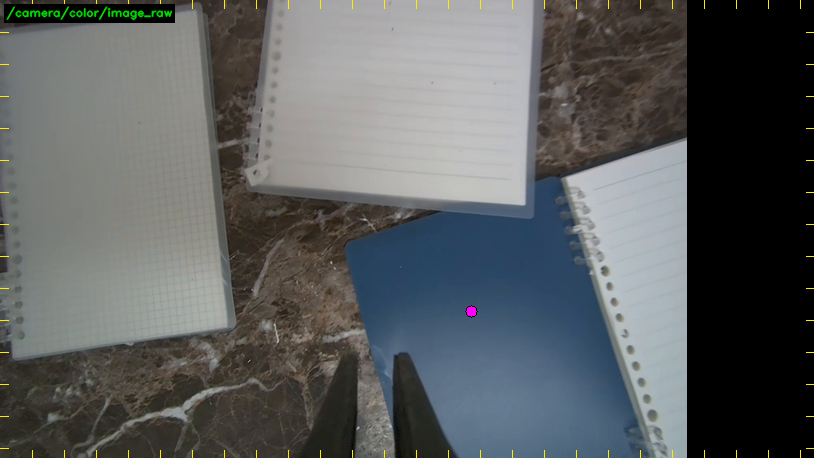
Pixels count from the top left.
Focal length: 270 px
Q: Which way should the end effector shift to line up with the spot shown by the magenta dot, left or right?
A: right
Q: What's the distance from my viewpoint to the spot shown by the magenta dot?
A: about 17.9 centimetres
